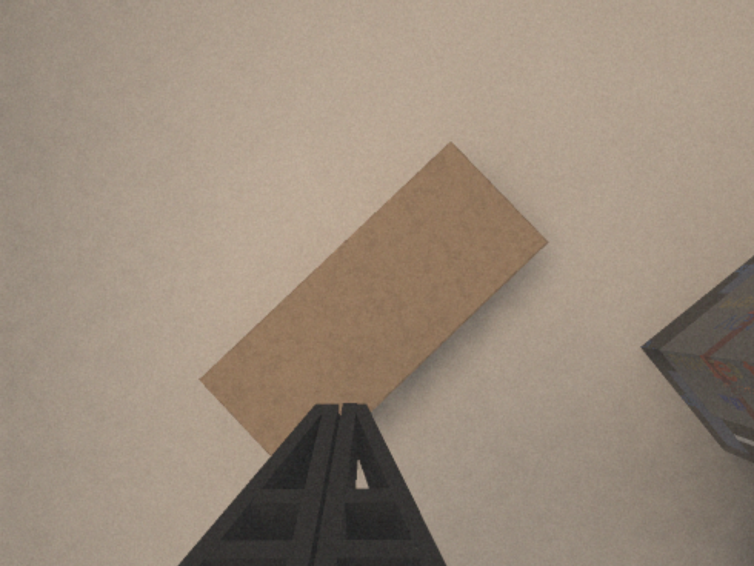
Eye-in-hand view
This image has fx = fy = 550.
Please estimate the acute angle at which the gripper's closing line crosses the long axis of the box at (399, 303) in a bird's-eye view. 43°
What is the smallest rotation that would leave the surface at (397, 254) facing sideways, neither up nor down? 90°
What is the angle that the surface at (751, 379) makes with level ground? 90°
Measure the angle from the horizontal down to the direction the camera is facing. 86°
